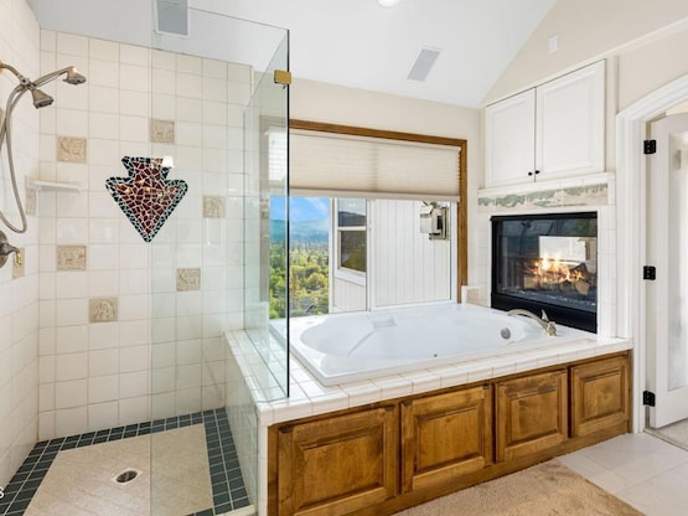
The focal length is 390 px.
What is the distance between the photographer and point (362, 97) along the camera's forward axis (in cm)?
305

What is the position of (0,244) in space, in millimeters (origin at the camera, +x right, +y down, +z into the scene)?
(-1602, -61, 1819)

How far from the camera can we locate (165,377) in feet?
6.26

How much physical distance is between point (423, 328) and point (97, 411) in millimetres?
2315

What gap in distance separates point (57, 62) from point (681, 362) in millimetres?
4425

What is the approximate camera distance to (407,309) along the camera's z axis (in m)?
3.26

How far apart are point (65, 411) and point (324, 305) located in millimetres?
1938

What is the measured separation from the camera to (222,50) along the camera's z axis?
6.11 ft

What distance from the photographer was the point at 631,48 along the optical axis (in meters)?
2.37

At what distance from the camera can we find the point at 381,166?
10.4 feet

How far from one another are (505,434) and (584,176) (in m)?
1.80

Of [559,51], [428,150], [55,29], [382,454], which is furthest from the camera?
[428,150]

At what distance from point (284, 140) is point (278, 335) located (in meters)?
0.87

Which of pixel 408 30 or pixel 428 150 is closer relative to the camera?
pixel 408 30

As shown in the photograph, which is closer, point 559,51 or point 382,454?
point 382,454

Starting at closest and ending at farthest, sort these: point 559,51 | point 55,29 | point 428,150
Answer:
point 55,29
point 559,51
point 428,150

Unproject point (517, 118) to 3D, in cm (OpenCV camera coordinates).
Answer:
(141, -113, 311)

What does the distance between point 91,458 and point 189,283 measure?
1.27m

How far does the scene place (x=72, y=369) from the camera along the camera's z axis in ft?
8.00

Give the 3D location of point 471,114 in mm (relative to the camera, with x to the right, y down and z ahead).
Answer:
(1154, -1293, 3467)

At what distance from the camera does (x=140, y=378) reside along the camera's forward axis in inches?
102

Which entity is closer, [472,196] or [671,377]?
[671,377]

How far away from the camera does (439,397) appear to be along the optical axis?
184 cm
